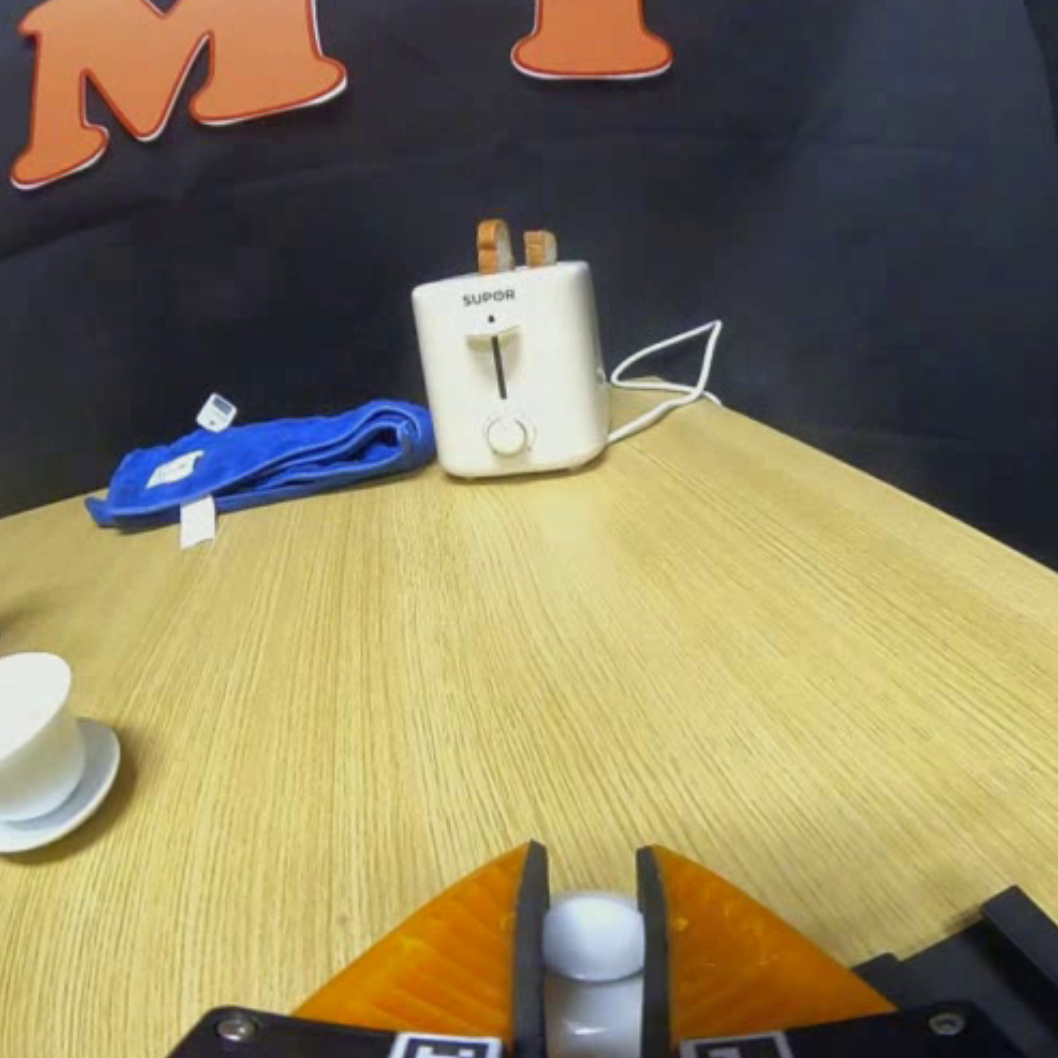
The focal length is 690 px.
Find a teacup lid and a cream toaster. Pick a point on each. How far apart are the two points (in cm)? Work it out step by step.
Teacup lid: at (593, 943), depth ≈ 10.9 cm
Cream toaster: at (507, 372), depth ≈ 48.3 cm
Difference in the image plane ≈ 24.2 cm
Depth difference = 48.3 - 10.9 = 37.4 cm
Total distance = √(difference in the image plane² + depth difference²) = √(24.2² + 37.4²) = 44.5 cm
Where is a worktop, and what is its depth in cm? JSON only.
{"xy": [599, 625], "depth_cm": 31.1}
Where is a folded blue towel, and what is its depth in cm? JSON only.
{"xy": [267, 458], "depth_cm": 55.3}
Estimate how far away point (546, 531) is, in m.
0.422
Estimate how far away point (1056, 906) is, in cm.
13.1
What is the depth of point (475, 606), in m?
0.342
